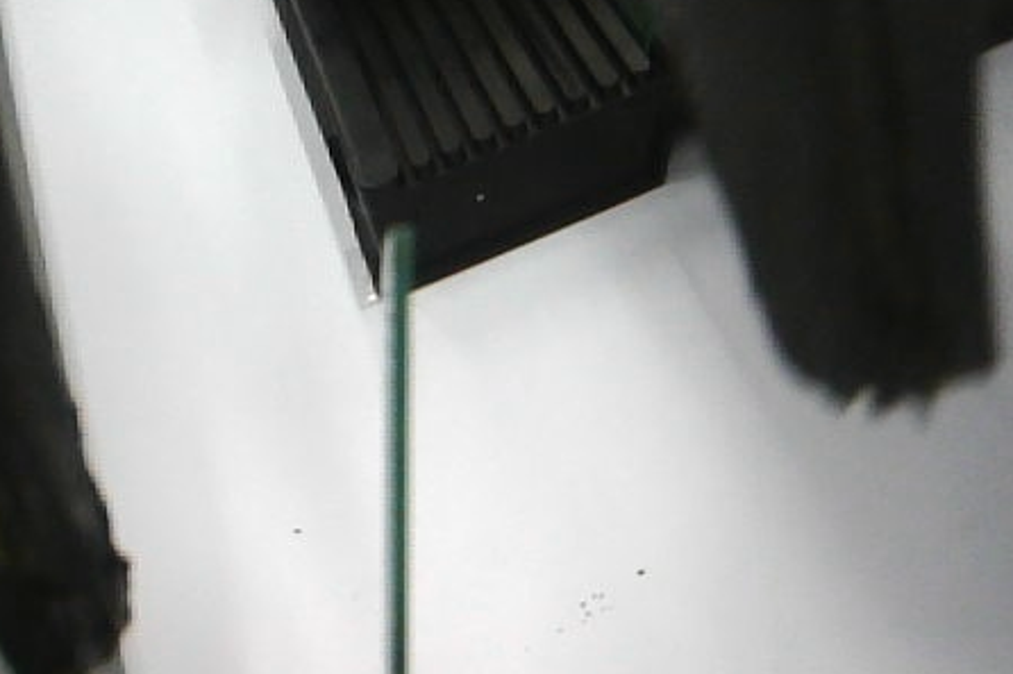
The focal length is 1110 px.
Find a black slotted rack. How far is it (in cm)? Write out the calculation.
Position in the image: (494, 107)
Edges: (323, 133), (635, 22)
Apparent size = √((635 - 323)² + (133 - 22)²) = 331 px
True size ≈ 9.8 cm
Distance from the camera = focal length · true size / apparent size = 1110 · 9.8 / 331 = 32.9 cm
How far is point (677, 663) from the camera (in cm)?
24.6
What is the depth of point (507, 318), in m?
0.299
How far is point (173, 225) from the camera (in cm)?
35.0
